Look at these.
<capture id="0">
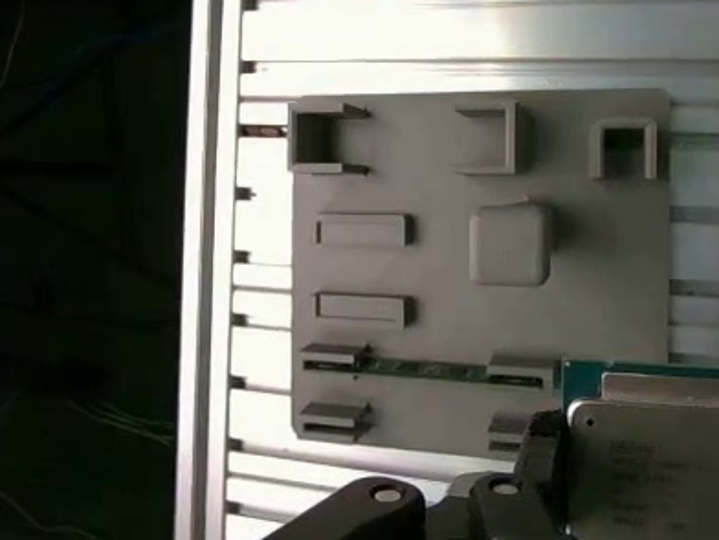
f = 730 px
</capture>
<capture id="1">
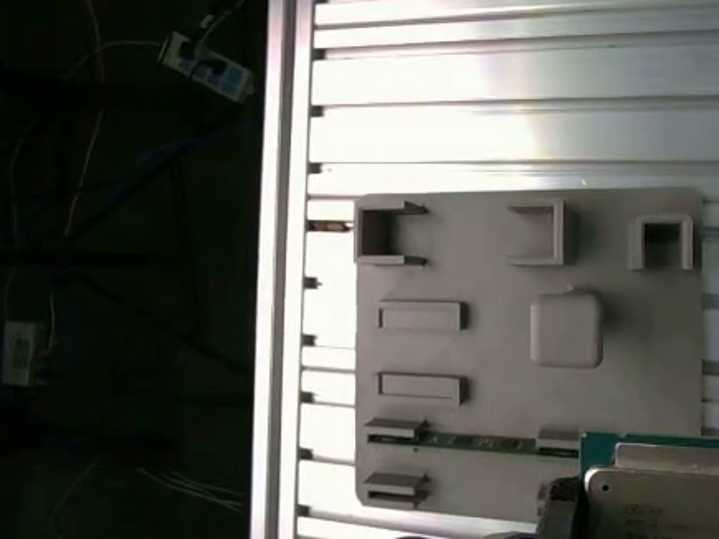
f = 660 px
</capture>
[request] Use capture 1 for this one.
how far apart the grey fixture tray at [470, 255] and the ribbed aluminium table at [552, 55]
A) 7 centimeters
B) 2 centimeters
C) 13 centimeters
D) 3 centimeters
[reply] C
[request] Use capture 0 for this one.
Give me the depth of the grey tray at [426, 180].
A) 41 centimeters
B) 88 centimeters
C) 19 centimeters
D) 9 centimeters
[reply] A
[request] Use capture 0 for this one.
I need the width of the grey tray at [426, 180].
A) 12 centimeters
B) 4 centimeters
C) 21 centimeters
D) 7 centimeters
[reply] C
